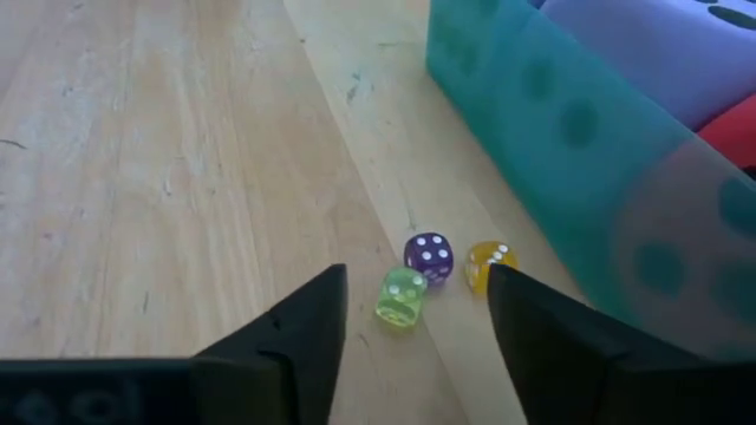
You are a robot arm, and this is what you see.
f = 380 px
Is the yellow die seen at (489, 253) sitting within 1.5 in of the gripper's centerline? Yes
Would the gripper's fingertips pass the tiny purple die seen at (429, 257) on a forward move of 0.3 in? No
